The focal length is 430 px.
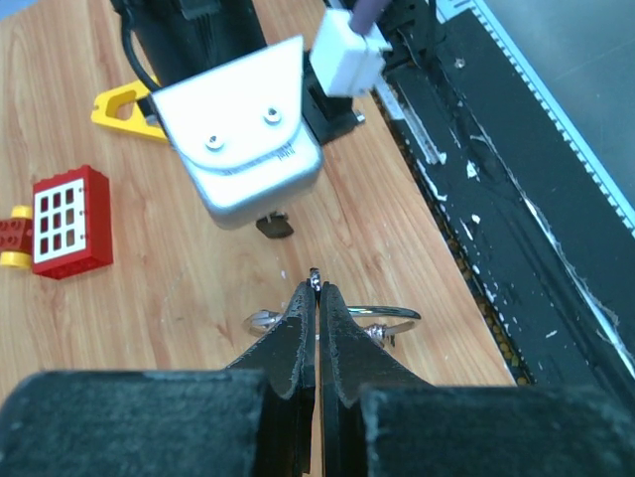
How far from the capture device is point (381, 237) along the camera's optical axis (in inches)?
14.44

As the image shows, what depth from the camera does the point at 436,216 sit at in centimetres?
37.8

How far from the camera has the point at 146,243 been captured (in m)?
0.42

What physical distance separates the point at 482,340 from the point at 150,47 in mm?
291

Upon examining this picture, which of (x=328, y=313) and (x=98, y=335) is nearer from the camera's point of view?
(x=328, y=313)

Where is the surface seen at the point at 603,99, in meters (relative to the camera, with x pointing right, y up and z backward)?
(0.241, 0.117, -0.356)

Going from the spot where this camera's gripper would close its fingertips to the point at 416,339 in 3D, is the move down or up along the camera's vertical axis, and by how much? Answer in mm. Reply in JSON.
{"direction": "down", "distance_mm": 61}

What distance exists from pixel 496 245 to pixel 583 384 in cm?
11.7

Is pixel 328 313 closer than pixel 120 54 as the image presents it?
Yes

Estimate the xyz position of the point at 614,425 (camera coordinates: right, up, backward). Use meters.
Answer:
(0.023, -0.014, -0.032)

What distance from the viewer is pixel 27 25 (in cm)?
55.4

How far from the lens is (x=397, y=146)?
0.39m

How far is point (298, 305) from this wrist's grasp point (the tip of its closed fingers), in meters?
0.03

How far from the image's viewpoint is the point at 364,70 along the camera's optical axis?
12.5cm

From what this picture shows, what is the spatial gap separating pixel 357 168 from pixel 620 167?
21.3 centimetres

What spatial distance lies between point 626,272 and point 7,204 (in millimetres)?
597

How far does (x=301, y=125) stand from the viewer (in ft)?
0.45

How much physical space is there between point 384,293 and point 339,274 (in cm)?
4.1

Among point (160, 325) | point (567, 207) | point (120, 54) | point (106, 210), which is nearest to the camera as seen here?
point (567, 207)

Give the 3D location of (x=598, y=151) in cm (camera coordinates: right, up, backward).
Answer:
(23.0, 7.1, -34.5)

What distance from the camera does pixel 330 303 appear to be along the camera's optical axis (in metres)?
0.12

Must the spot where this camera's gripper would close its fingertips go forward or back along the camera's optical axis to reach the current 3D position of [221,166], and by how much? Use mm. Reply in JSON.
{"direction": "back", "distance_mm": 20}

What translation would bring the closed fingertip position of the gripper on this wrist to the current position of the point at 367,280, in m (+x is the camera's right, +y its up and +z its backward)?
(0.041, -0.016, -0.209)

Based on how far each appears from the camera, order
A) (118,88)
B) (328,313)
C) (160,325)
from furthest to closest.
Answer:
1. (118,88)
2. (160,325)
3. (328,313)

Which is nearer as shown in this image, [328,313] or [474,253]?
[328,313]

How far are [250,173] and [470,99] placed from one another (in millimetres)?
311

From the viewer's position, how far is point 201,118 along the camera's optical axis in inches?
5.21
